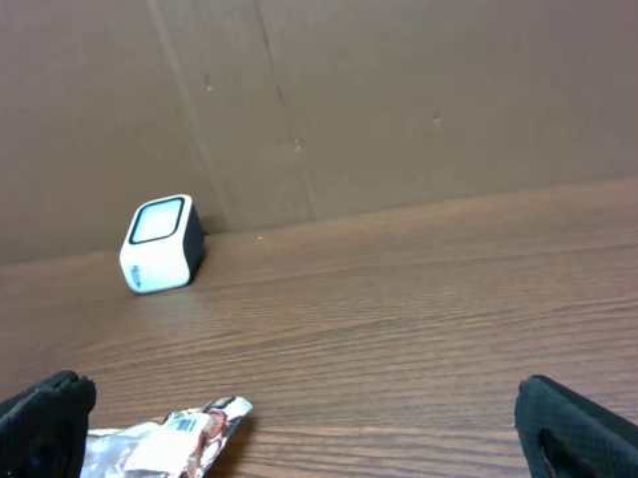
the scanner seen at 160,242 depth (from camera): 21.7 in
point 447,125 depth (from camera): 22.1 in
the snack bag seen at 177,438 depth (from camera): 11.5 in
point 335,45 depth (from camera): 21.2 in
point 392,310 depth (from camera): 16.4 in
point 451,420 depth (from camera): 11.6 in
